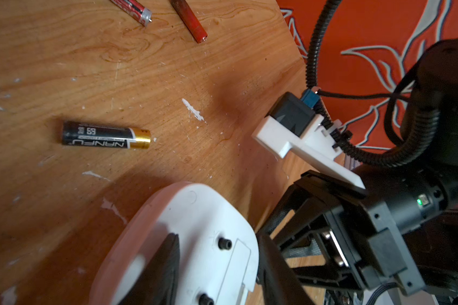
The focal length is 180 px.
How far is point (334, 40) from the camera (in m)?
0.45
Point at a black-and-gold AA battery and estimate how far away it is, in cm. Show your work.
Location: (80, 134)
Opposite edges: (105, 146), (107, 126)
Span in the image = √((107 − 105)² + (146 − 126)²) = 20 px
True span ≈ 1.2 cm
Depth = focal length × true span ÷ span in the image = 180 × 1.2 ÷ 20 = 10.8 cm
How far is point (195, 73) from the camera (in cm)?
19.4
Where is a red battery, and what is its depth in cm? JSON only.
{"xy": [139, 10], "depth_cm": 15.4}
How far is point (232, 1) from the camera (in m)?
0.28
